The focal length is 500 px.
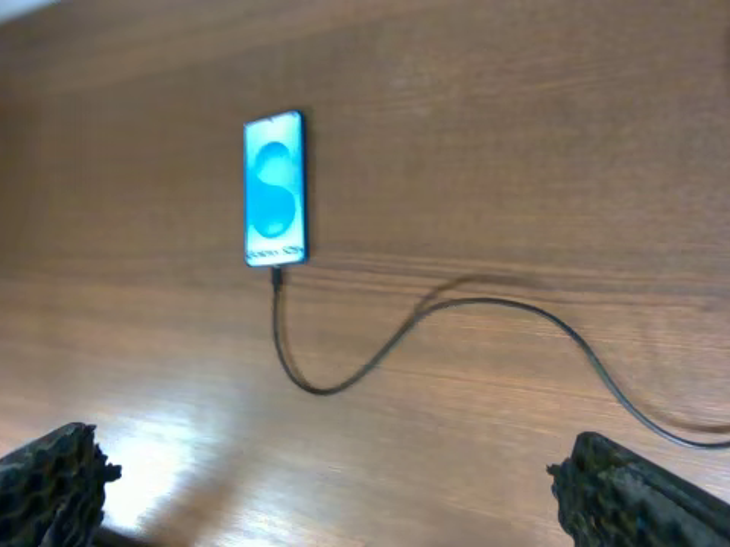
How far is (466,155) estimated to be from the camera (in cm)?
44.4

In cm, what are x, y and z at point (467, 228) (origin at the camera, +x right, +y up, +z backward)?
(8.9, 3.9, -43.8)

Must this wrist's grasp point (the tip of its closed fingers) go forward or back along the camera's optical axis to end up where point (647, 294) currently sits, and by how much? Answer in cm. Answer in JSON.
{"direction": "forward", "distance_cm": 28.5}

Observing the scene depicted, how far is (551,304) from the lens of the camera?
15.96 inches

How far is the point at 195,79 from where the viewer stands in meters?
0.586

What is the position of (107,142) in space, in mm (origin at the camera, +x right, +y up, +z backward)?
(-348, 177, -642)

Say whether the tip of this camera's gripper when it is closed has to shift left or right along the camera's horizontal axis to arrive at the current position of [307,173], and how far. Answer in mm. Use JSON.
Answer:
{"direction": "left", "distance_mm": 54}

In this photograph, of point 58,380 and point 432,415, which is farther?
point 58,380

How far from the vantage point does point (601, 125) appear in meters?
0.401

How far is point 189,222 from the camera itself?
1.870 feet

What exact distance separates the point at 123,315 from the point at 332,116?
0.357m

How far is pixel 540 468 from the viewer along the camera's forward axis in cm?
39.9

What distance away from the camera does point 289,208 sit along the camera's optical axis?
0.503 m

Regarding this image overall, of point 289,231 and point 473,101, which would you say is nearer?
point 473,101

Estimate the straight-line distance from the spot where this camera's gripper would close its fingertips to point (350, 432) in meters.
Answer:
0.389

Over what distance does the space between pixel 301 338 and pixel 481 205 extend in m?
0.215

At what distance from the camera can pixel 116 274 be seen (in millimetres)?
612

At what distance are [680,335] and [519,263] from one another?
0.124m

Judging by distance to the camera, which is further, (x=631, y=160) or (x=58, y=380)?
(x=58, y=380)

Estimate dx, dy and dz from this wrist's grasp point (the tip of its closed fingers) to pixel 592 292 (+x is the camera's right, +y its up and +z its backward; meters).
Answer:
(0.182, 0.020, -0.300)

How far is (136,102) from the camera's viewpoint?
24.59 inches

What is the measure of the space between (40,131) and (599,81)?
0.741m

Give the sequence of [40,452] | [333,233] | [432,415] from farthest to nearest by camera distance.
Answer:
[333,233] → [432,415] → [40,452]

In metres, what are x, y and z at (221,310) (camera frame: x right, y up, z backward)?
(-0.160, -0.041, -0.540)

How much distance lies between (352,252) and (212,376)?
21.3cm

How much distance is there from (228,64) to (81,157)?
0.268 meters

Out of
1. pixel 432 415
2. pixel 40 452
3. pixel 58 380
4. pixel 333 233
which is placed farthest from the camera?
pixel 58 380
